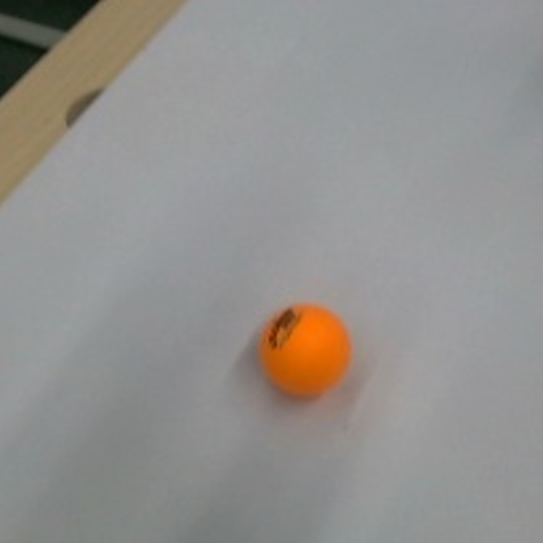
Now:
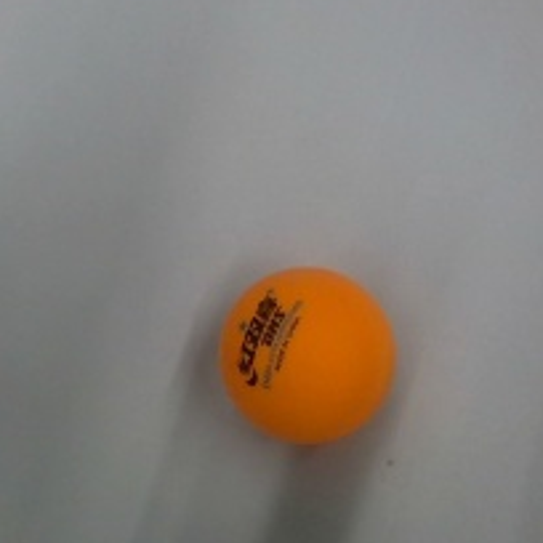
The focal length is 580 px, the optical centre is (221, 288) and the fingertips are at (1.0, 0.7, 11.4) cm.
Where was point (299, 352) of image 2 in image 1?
[299, 334]
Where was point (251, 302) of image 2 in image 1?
[280, 312]
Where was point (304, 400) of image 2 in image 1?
[297, 358]
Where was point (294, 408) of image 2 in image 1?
[292, 362]
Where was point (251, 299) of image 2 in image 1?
[280, 311]
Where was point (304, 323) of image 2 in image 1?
[303, 322]
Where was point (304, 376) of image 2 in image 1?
[300, 346]
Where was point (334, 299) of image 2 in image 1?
[321, 315]
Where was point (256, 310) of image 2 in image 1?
[282, 314]
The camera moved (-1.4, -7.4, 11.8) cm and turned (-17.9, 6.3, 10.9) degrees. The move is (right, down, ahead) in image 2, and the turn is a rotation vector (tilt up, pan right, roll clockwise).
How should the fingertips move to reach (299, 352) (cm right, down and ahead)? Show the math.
In image 1: (299, 334)
Lens distortion: small
Corrected for the turn = (299, 334) rotated by (17.9, -6.3, -10.9) degrees = (226, 142)
Parallax in y = 142 − 352 = -210 px
Pixels from centre = 142 − 288 = -146 px
Depth = (focal length × move down − pixels from centre × move ahead) ÷ parallax = (580 × (-7.4) − (-146) × 11.8) ÷ (-210) = (-4292 − (-1722.8)) ÷ (-210) = -2569.2 ÷ (-210) = 12.2 cm
Right of the camera = (x − centre x) × depth ÷ focal length = (299 − 221) × 12.2 ÷ 580 = 1.6 cm
Down from the camera = (y − centre y) × depth ÷ focal length = (352 − 288) × 12.2 ÷ 580 = 1.3 cm
Offset = (right, down, depth) − fingertips = (1.6, 1.3, 12.2) − (1.0, 0.7, 11.4) = (0.6, 0.6, 0.8) cm
Between the fingers? maybe
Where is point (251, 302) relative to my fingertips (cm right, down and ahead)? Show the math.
In image 1: (280, 312)
Lens distortion: small
Corrected for the turn = (280, 312) rotated by (17.9, -6.3, -10.9) degrees = (203, 122)
Parallax in y = 122 − 302 = -180 px
Pixels from centre = 122 − 288 = -166 px
Depth = (focal length × move down − pixels from centre × move ahead) ÷ parallax = (580 × (-7.4) − (-166) × 11.8) ÷ (-180) = (-4292 − (-1958.8)) ÷ (-180) = -2333.2 ÷ (-180) = 13.0 cm
Right of the camera = (x − centre x) × depth ÷ focal length = (251 − 221) × 13.0 ÷ 580 = 0.7 cm
Down from the camera = (y − centre y) × depth ÷ focal length = (302 − 288) × 13.0 ÷ 580 = 0.3 cm
Offset = (right, down, depth) − fingertips = (0.7, 0.3, 13.0) − (1.0, 0.7, 11.4) = (-0.3, -0.4, 1.6) cm
Between the fingers? no
